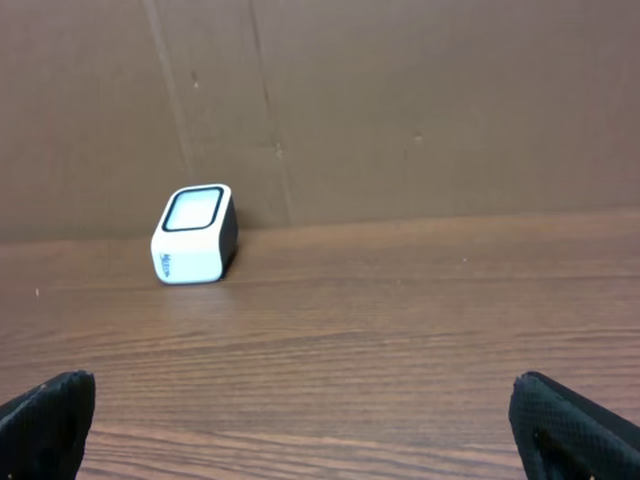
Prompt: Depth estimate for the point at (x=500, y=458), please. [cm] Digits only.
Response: 28

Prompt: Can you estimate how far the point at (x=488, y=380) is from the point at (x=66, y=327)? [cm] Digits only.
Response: 44

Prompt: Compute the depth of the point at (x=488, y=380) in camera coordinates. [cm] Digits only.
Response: 34

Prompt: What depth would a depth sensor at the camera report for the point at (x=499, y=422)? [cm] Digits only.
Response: 30

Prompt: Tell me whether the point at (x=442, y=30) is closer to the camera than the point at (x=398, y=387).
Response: no

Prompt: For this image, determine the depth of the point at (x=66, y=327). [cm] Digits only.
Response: 48

